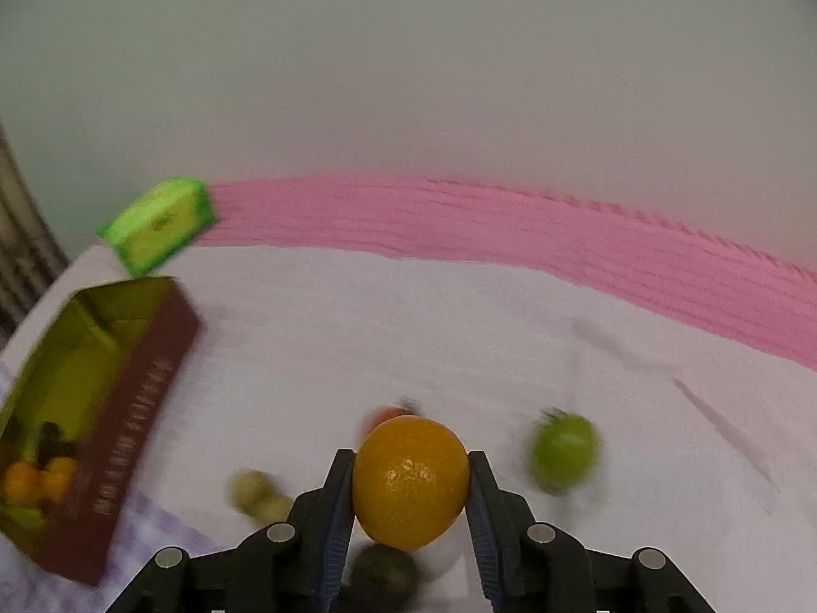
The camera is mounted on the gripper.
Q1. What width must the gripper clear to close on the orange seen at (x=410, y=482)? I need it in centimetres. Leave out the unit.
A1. 3.5

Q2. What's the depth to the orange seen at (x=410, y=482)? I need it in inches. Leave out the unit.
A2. 4.0

